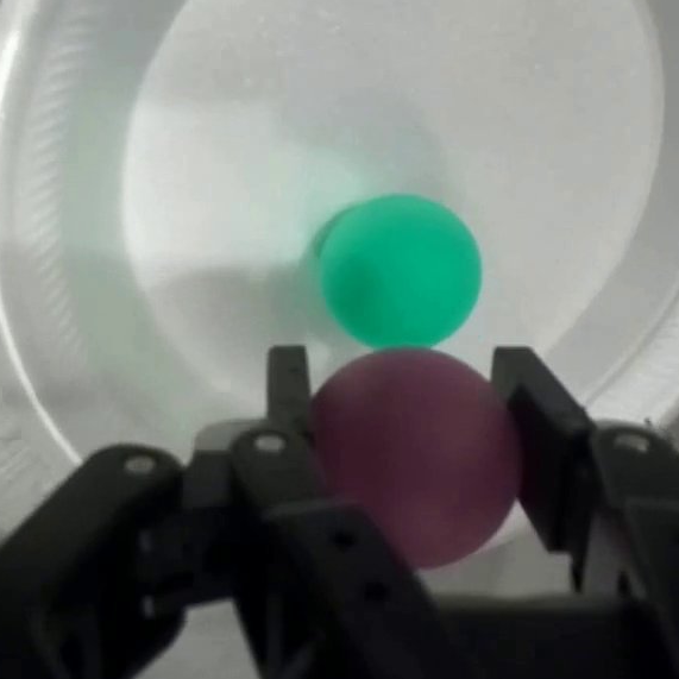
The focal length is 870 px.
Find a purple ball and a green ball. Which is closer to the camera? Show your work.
Purple ball: at (419, 459), depth ≈ 14.5 cm
Green ball: at (401, 270), depth ≈ 21.7 cm
Comparison: 14.5 < 21.7
Closer: purple ball
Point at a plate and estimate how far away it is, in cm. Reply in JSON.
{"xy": [421, 38], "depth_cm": 21.9}
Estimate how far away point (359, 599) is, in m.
0.088
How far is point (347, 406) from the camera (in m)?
0.153
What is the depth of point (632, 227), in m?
0.257
